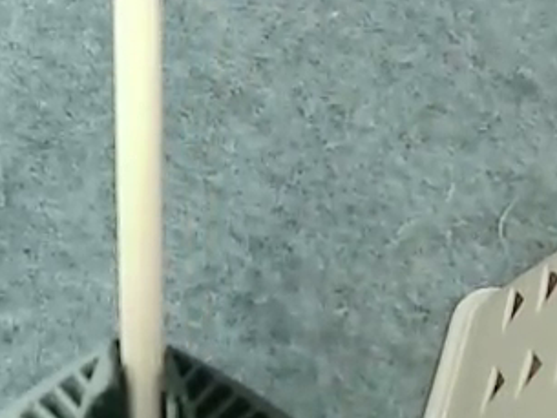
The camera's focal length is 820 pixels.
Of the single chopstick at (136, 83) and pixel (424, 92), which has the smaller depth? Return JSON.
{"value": "single chopstick at (136, 83)"}
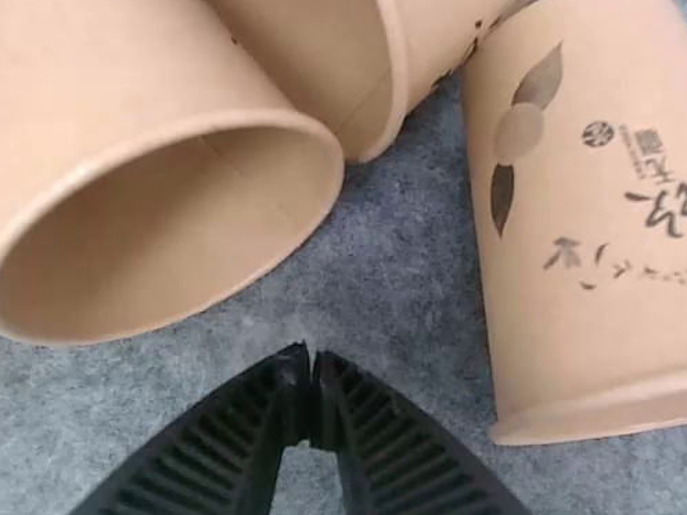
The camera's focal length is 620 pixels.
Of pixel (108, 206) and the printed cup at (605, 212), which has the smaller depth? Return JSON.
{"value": "printed cup at (605, 212)"}
